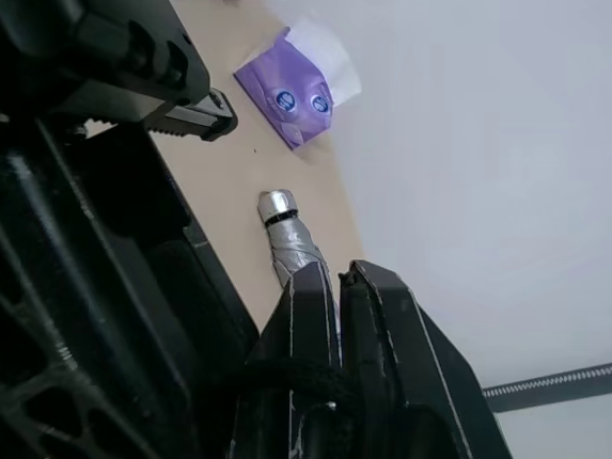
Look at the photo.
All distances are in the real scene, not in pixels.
How long would a straight line from the spot at <256, 241> to the spot at <122, 124> be? Answer: ~31.2 cm
How far does the spot at <187, 409> lie from the point of view of this shot? Answer: ~6.4 cm
Tell me the distance between the spot at <302, 79> and the spot at <597, 392>. Answer: ~66.2 cm
What's the z-distance of the spot at <302, 79> from the camera? Answer: ~49.9 cm
How far back from the lens is the spot at <256, 241>? Answer: ~40.0 cm
What's the camera depth reading for the spot at <311, 74>? Answer: ~50.2 cm
What's the distance to the spot at <597, 392> from the camera position? Answer: ~67.6 cm
the spot at <323, 345> further than 3 cm from cam Answer: yes
